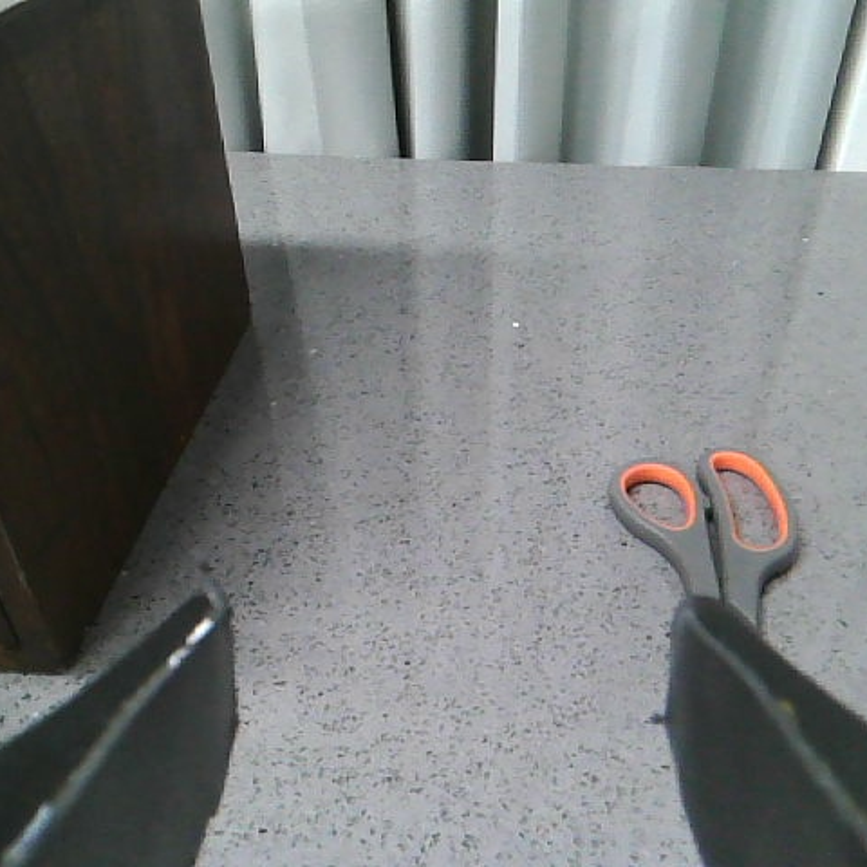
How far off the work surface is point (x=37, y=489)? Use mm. 75 mm
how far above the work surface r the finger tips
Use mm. 180 mm
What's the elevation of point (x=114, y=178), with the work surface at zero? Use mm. 142 mm
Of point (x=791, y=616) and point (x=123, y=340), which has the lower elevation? point (x=791, y=616)
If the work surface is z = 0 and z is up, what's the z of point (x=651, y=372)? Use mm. 0 mm
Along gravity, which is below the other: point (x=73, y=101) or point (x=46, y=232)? point (x=46, y=232)
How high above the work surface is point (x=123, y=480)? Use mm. 35 mm
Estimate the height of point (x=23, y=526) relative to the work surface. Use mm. 70 mm
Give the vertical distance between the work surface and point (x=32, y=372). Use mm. 111 mm
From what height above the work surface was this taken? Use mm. 277 mm
